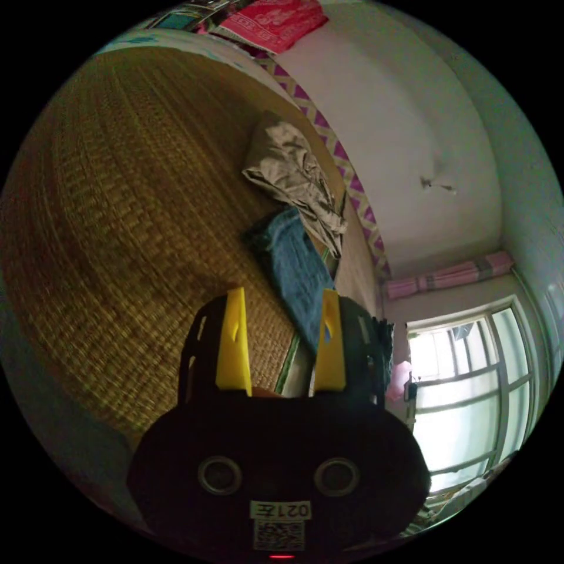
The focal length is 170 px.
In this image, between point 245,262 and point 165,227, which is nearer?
point 165,227

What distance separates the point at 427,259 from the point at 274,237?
2.37m

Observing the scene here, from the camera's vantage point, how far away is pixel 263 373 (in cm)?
21.8

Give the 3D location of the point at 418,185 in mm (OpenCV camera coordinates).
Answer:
(1435, -1088, 1242)

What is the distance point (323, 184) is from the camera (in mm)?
505

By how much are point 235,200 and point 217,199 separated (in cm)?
3.7

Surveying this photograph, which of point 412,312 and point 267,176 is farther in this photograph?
point 412,312

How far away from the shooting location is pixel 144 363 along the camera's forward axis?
11.0 centimetres

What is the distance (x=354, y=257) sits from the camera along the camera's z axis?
90.6 centimetres

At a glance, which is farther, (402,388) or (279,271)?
(402,388)

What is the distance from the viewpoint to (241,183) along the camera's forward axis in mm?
260

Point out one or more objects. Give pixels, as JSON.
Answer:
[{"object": "mat", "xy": [117, 206]}]

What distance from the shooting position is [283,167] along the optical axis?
28.2 cm

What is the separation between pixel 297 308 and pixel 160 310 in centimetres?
21.4

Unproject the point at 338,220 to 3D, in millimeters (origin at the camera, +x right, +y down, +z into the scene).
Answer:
(165, -203, 471)

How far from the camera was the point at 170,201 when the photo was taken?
15.7cm

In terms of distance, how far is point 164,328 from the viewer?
0.442 feet

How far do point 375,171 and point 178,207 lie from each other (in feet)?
6.39
